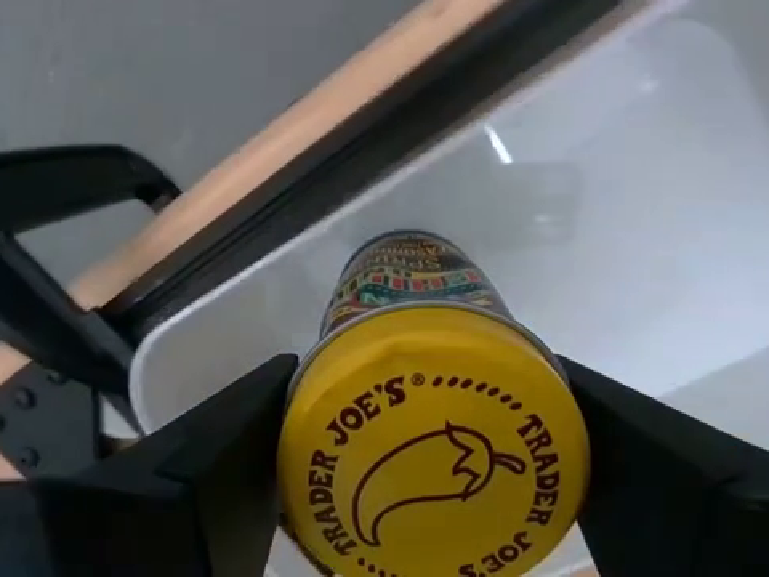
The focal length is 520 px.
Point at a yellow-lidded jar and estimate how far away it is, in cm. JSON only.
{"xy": [433, 441], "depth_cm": 7.6}
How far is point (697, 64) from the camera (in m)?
0.160
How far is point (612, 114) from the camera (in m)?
0.168
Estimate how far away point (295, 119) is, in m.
0.152
